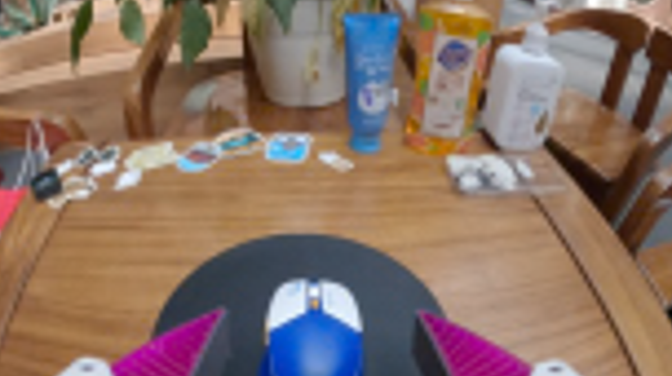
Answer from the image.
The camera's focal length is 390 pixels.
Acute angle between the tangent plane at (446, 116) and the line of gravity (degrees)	0°
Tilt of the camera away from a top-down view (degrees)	52°
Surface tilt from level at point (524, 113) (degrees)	90°
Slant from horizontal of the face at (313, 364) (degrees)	14°
